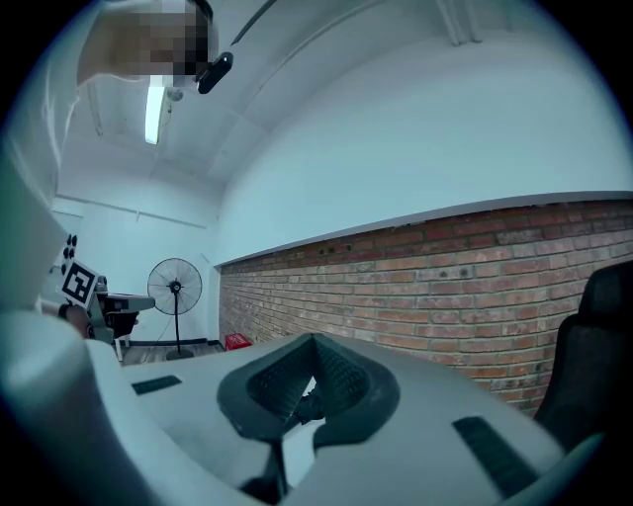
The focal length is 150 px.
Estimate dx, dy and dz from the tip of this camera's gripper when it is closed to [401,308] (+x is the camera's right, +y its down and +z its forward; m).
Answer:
(0.371, 0.182, 0.472)

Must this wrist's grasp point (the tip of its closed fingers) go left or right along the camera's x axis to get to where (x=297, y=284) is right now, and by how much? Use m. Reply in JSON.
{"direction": "left", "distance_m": 0.130}

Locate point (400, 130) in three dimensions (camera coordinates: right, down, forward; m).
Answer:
(0.390, -0.583, 0.529)

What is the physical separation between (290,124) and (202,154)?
5.408 ft

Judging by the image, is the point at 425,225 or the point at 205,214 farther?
the point at 205,214

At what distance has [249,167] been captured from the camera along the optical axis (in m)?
1.74

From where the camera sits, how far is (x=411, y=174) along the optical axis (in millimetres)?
494

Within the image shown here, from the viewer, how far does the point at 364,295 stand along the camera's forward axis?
2.293ft

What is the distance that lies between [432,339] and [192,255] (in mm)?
2963

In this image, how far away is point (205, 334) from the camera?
1.94 m

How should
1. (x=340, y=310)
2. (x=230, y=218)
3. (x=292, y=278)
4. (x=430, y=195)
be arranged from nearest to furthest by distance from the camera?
(x=430, y=195)
(x=340, y=310)
(x=292, y=278)
(x=230, y=218)

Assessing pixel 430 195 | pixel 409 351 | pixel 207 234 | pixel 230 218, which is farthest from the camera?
pixel 207 234

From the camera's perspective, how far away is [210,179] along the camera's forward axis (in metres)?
2.31

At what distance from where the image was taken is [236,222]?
1636 mm

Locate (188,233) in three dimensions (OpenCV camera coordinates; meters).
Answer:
(-2.123, -0.347, 2.011)

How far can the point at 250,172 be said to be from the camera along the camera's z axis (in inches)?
65.61

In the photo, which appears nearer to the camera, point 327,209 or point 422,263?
point 422,263

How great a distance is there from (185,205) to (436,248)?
126.75 inches

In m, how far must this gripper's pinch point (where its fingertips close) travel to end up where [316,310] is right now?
0.82

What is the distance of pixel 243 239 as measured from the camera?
4.644ft

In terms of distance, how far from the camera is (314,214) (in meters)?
0.81

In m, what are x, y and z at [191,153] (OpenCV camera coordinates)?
(-2.010, -1.620, 1.693)

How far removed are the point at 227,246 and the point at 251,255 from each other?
698mm

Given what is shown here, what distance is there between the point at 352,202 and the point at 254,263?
3.900 feet

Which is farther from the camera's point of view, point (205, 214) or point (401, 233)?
point (205, 214)

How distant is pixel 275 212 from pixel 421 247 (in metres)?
0.97

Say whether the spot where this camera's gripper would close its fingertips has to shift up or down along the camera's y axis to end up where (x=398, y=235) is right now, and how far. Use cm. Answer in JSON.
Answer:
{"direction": "up", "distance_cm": 14.1}
